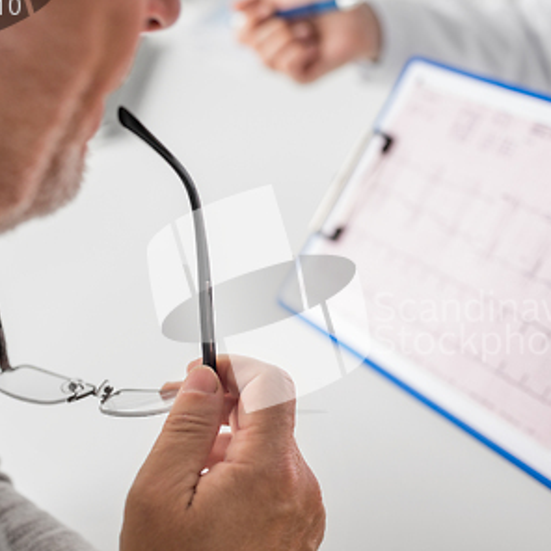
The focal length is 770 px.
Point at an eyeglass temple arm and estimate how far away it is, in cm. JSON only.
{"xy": [198, 233], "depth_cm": 37.2}
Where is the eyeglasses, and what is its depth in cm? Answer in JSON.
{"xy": [79, 388], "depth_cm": 38.3}
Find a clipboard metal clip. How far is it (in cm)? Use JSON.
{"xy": [341, 183], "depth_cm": 57.2}
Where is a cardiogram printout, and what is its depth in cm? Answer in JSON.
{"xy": [512, 254], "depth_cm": 55.5}
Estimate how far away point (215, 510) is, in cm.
37.1
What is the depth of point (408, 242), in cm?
57.3
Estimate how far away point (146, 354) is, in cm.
37.9
